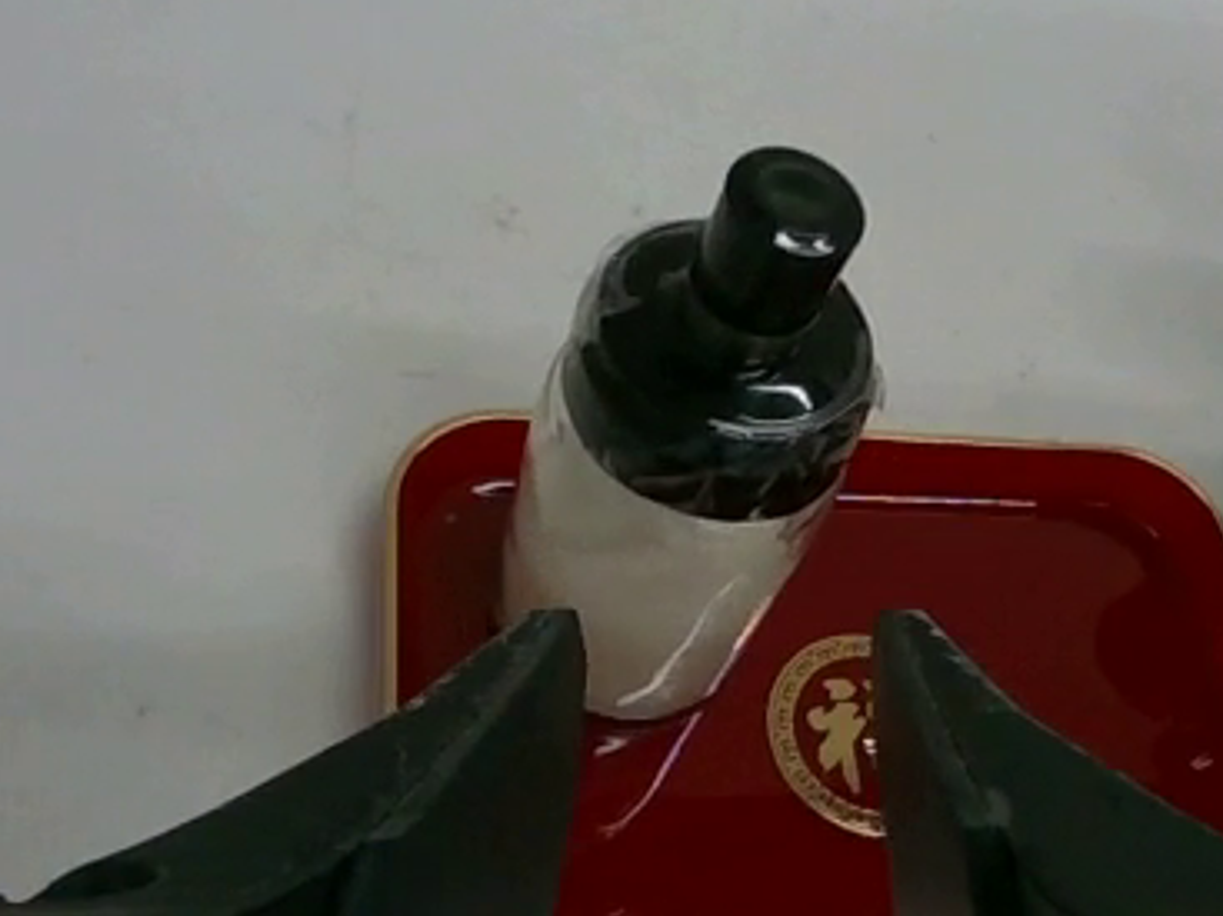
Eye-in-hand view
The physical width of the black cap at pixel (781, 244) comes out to 2.3 centimeters.
